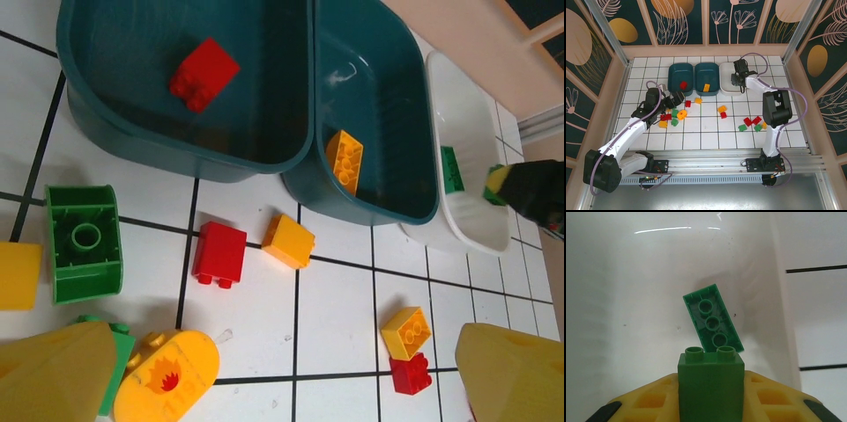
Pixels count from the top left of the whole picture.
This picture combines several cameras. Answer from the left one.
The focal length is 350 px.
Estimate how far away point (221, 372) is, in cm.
24.1
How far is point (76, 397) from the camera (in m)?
0.078
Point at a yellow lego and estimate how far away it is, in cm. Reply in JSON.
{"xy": [344, 160], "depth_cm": 34.2}
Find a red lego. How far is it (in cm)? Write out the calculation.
Position in the image: (204, 72)
Edges: (181, 97), (225, 51)
Apparent size = √((225 - 181)² + (97 - 51)²) = 64 px
Actual size ≈ 4.8 cm
Distance from the camera = focal length × actual size / apparent size = 350 × 4.8 / 64 = 26.2 cm
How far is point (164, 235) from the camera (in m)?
0.241
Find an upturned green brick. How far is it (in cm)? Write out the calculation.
Position in the image: (84, 241)
Edges: (81, 186), (89, 299)
Apparent size = √((89 - 81)² + (299 - 186)²) = 113 px
Actual size ≈ 6.2 cm
Distance from the camera = focal length × actual size / apparent size = 350 × 6.2 / 113 = 19.2 cm
